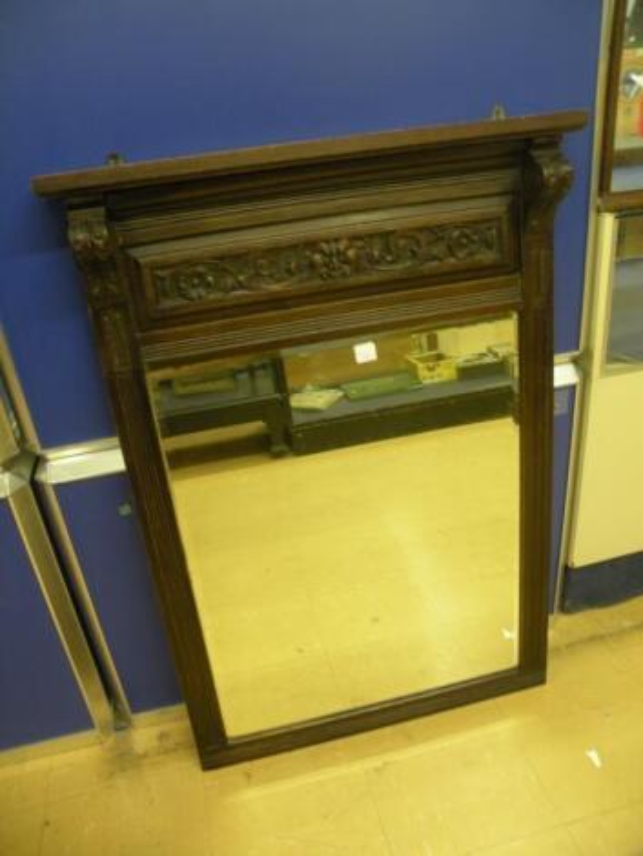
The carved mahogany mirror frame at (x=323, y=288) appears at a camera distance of 132.2 cm.
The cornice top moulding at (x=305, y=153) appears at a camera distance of 118.5 cm.
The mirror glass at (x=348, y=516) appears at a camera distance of 169.4 cm.
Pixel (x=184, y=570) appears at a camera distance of 147.4 cm.
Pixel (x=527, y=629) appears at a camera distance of 169.9 cm.
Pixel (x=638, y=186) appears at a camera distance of 144.3 cm.
